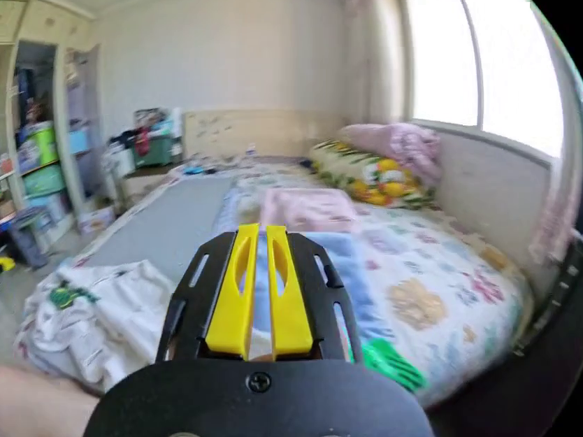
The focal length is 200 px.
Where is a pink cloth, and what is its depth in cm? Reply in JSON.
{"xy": [304, 210], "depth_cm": 83.5}
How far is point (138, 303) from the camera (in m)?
0.521
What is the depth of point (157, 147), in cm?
226.1
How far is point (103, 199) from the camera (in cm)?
284.0
